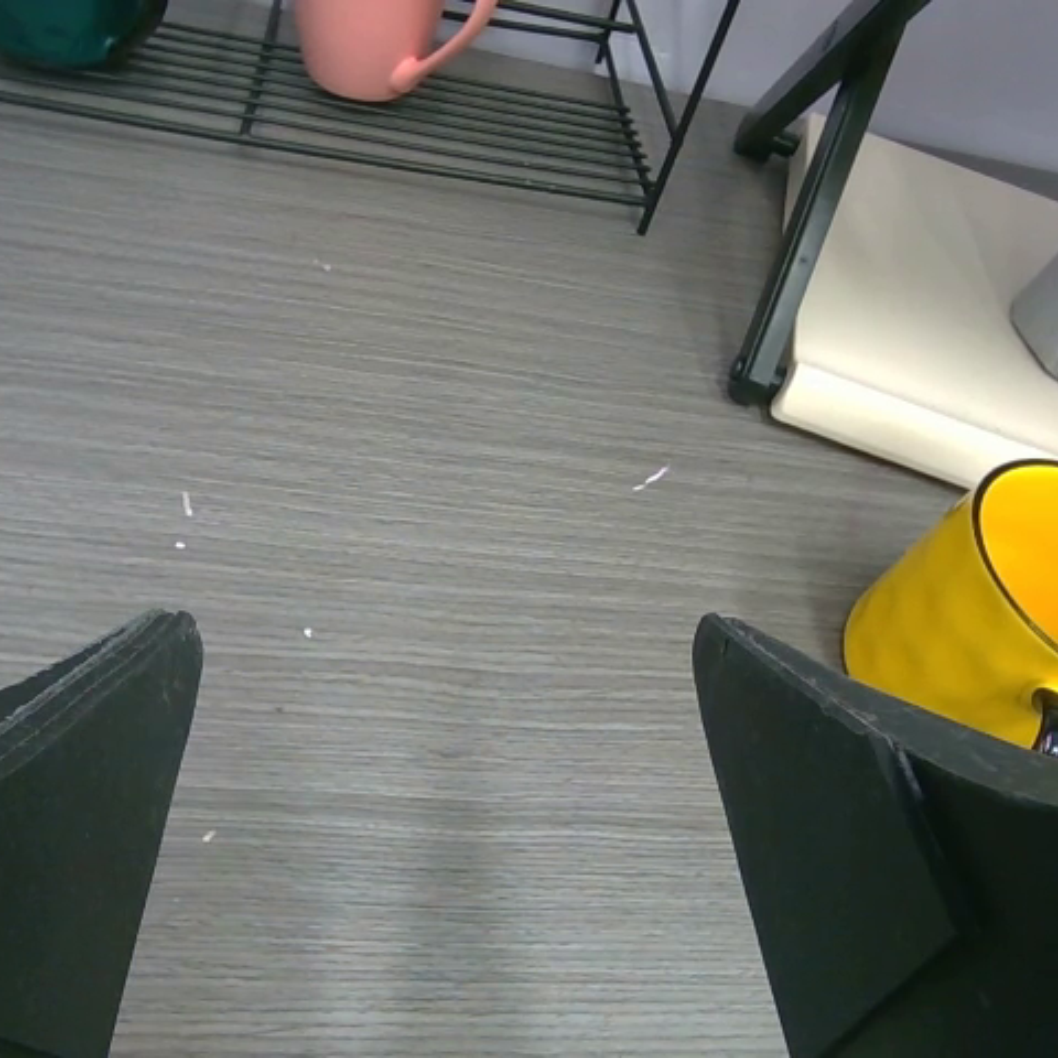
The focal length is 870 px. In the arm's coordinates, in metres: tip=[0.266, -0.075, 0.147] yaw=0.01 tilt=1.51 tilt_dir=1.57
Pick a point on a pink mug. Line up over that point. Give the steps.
Pink mug: at (362, 45)
Where the gripper would land: (362, 855)
Error right in the picture ≈ -0.028 m
Error up in the picture ≈ 0.374 m
Picture right, in the arm's axes = (cos(yaw), sin(yaw)) = (cos(0.01), sin(0.01)) = (1.000, 0.010)
Picture up, in the arm's axes = (-sin(yaw), cos(yaw)) = (-0.010, 1.000)
Move = error right · picture right + error up · picture up = -0.028 · (1.000, 0.010) + 0.374 · (-0.010, 1.000) = (-0.032, 0.374) m
Goal = tip + move = (0.266, -0.075) + (-0.032, 0.374) = (0.234, 0.299) m
Distance to move = √((-0.032)² + 0.374²) = 0.375 m
Already lined up (within 0.02 m)? 0.375 ≥ 0.02, so no
